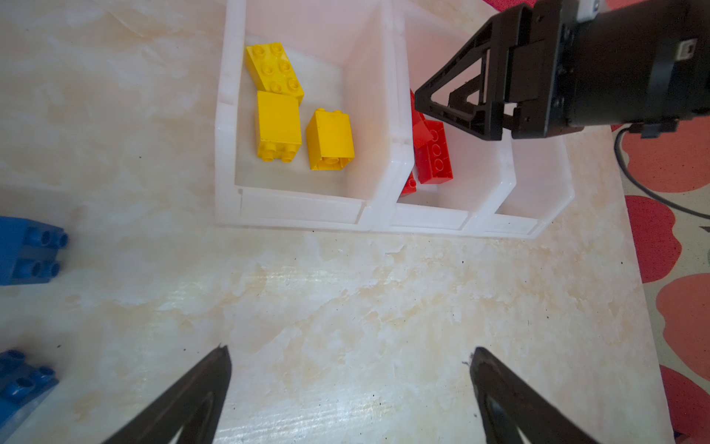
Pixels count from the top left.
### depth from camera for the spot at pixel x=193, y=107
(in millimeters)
Somewhere near 201mm.

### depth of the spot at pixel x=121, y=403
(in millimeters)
The camera is 155mm from the spot at pixel x=121, y=403.

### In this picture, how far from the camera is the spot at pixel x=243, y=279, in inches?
I'd say 8in.

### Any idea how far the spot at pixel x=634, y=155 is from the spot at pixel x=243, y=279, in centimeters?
Roughly 85cm in a straight line.

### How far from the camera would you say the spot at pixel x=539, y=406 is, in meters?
Roughly 0.06m from the viewpoint.

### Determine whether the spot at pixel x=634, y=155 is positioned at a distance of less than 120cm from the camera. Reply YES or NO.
YES

